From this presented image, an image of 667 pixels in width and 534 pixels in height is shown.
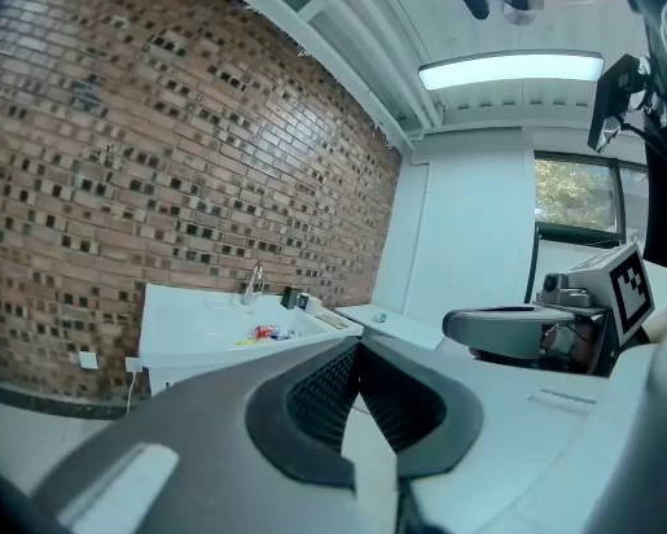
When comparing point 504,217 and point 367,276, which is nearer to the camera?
point 504,217

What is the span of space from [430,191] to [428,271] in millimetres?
828

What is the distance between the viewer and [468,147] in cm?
145.7

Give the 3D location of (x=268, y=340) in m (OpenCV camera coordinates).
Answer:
(-0.349, 0.394, 1.024)

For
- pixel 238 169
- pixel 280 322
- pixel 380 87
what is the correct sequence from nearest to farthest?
pixel 238 169 → pixel 280 322 → pixel 380 87

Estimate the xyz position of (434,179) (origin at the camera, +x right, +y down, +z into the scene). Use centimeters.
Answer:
(102.9, -89.1, 171.0)

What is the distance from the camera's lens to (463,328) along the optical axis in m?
0.142

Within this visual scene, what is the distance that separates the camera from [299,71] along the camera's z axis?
0.926 metres

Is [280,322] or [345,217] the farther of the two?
[345,217]

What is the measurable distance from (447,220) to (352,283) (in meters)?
1.073

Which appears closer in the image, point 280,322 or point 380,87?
point 280,322

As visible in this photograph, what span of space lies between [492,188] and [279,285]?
1935 millimetres

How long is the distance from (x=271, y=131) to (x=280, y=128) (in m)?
0.066

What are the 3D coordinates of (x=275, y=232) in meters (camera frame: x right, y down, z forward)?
(-0.356, -0.203, 1.163)

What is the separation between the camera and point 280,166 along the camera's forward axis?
107.0cm

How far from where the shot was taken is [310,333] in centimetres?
109.8

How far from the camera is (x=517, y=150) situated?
1.123 m

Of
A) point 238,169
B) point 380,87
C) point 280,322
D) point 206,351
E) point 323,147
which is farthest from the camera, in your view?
point 380,87

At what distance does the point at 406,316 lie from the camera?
5.789 feet

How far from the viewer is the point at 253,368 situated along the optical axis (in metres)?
0.078

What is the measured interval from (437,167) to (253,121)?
176.0cm

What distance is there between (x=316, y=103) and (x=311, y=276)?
1.251 meters

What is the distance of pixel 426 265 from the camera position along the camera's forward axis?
171.2cm
